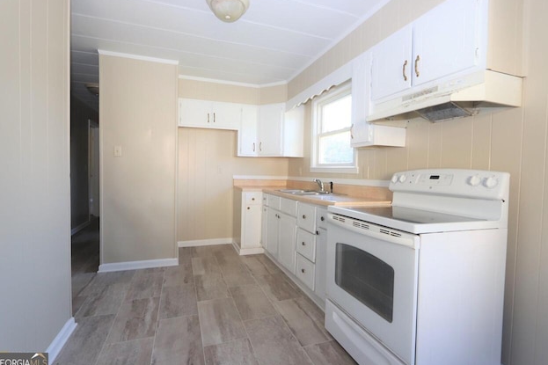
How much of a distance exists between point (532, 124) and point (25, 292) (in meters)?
2.53

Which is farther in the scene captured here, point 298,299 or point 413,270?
point 298,299

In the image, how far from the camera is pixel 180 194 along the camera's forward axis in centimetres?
372

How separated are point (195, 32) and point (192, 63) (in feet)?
2.42

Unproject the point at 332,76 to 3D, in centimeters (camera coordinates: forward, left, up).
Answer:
(257, -58, 104)

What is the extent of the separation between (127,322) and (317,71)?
9.52ft

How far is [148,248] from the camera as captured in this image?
117 inches

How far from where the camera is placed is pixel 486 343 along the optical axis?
48.6 inches

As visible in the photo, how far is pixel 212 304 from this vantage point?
7.01 ft

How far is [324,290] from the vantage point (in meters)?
2.00

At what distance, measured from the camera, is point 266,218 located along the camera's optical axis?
10.8ft

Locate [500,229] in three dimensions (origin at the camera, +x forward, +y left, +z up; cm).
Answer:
(123, -108, -22)

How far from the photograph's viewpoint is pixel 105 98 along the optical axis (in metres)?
2.78

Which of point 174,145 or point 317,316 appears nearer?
point 317,316

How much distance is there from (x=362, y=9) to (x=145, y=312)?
2898 mm

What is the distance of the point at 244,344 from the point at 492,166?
1766 mm

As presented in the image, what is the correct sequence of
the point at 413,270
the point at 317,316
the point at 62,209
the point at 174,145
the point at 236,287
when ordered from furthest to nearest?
the point at 174,145, the point at 236,287, the point at 317,316, the point at 62,209, the point at 413,270

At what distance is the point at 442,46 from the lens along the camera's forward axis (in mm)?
1402

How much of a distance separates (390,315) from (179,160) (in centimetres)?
325

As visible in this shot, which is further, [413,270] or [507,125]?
[507,125]

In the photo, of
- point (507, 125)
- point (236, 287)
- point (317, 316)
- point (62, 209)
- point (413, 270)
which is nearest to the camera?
point (413, 270)

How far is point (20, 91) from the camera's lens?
1187 mm

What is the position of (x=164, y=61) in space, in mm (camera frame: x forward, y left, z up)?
(2976, 1252, 1381)
